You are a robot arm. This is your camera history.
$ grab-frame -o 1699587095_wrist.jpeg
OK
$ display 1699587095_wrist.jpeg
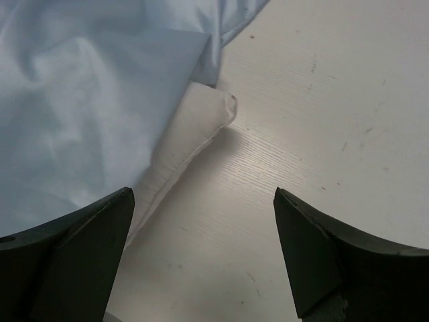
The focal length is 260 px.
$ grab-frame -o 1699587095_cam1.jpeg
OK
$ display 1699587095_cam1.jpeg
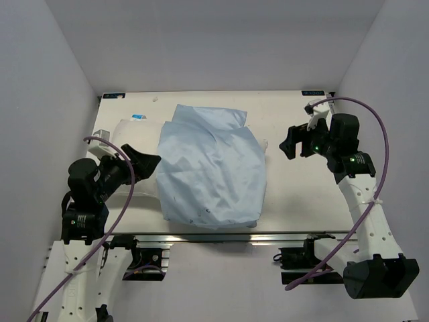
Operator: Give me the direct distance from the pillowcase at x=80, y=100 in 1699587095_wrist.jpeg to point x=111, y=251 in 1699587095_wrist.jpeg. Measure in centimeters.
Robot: 16.3 centimetres
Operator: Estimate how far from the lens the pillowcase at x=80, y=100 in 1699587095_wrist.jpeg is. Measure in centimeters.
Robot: 22.9 centimetres
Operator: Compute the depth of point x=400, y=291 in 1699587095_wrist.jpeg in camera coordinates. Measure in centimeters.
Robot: 5.4 centimetres
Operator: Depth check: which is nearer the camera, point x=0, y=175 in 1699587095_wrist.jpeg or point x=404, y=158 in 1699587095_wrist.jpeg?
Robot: Point x=0, y=175 in 1699587095_wrist.jpeg
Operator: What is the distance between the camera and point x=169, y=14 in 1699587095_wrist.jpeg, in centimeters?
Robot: 45.4 centimetres
